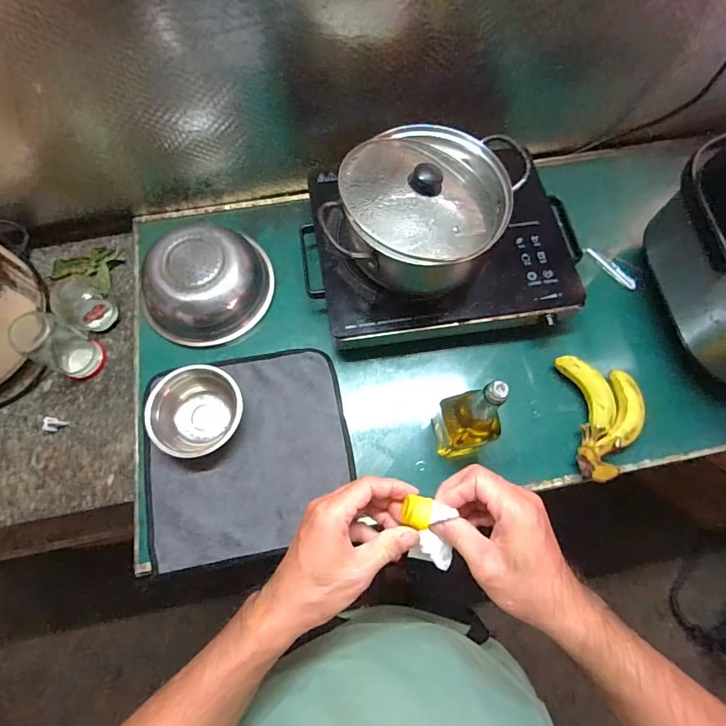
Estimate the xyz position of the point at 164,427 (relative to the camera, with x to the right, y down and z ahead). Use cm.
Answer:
(-28.3, 9.2, 60.3)

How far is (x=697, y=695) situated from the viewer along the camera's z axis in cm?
29.1

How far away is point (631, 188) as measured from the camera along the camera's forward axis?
84.0cm

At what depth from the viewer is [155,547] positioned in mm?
569

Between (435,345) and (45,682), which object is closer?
(435,345)

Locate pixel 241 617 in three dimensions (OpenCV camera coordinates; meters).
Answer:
(-0.095, 0.200, 0.333)

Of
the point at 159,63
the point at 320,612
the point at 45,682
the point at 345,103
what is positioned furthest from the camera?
the point at 45,682

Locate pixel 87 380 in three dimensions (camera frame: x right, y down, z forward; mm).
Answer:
(-440, 28, 677)

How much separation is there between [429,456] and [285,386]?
0.790 feet

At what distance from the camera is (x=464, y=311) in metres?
0.643

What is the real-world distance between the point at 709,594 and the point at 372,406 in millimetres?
1374

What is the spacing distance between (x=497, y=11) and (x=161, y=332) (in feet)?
2.239

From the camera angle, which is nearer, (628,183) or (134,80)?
(134,80)

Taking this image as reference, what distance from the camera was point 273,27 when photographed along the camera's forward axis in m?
0.550

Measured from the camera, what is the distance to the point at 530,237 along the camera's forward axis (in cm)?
68.9

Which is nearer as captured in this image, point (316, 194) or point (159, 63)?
point (159, 63)

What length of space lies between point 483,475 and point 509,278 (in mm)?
405

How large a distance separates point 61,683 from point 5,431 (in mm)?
1107

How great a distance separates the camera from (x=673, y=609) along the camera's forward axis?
134.1 cm

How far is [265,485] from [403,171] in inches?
18.34

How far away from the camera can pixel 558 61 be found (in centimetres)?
69.2

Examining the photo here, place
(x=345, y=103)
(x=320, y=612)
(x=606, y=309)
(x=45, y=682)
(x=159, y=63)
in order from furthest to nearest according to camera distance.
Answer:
(x=45, y=682)
(x=606, y=309)
(x=345, y=103)
(x=159, y=63)
(x=320, y=612)

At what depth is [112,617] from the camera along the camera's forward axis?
135.5cm
